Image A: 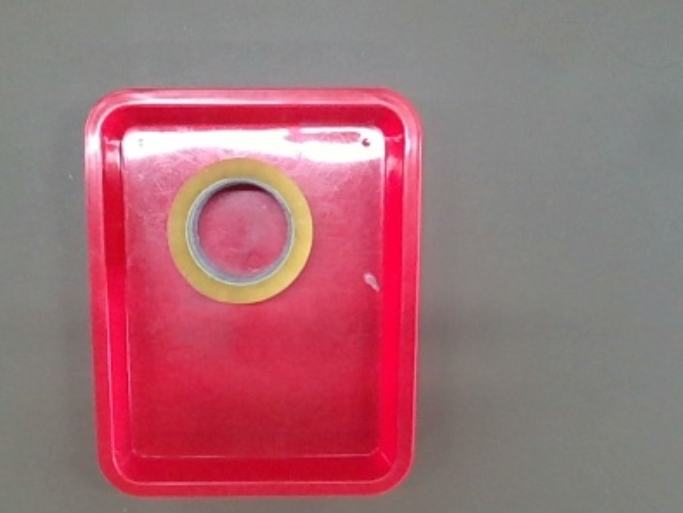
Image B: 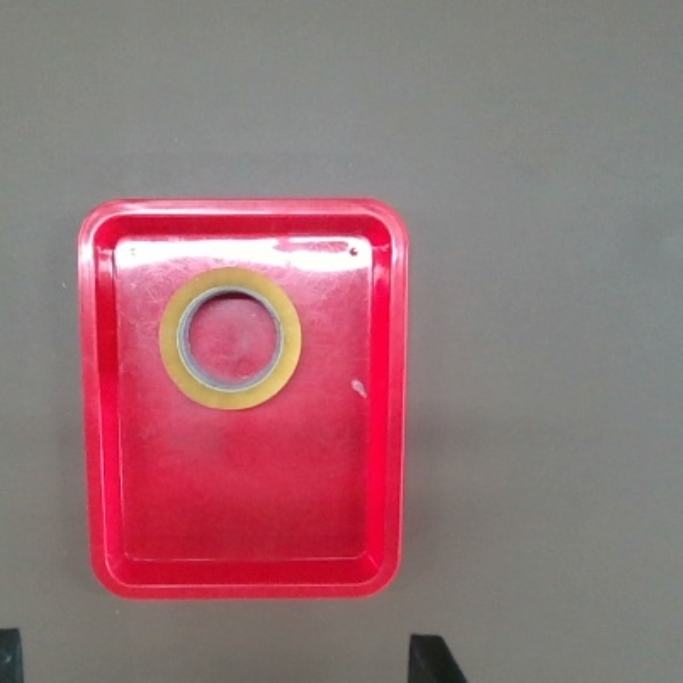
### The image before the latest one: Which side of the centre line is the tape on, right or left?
left

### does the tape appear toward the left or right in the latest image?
left

